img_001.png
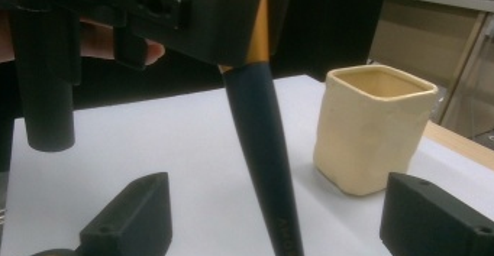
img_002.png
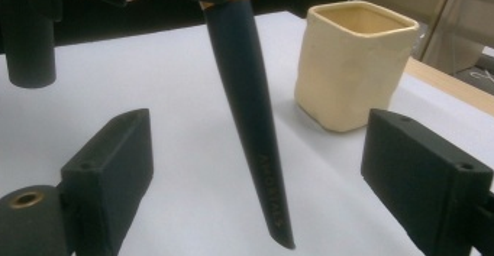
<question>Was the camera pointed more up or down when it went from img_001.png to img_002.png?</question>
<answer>Down</answer>
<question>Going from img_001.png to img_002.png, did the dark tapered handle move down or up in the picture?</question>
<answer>Up</answer>
